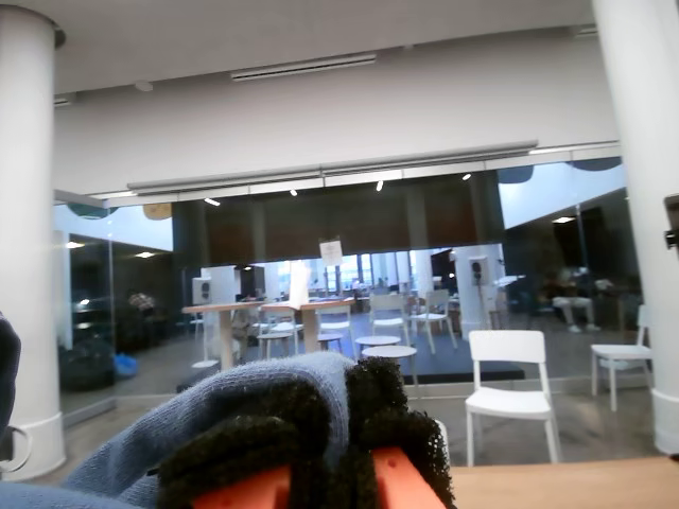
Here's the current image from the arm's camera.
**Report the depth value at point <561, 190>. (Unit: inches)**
Approximately 115.6 inches

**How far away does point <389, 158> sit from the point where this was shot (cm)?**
Approximately 288.9 centimeters

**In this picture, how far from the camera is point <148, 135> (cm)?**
Approximately 322.2 centimeters

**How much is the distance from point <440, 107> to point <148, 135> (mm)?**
Approximately 2507 millimeters

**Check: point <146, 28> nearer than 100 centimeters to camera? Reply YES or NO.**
NO

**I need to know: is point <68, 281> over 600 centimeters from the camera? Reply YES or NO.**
NO

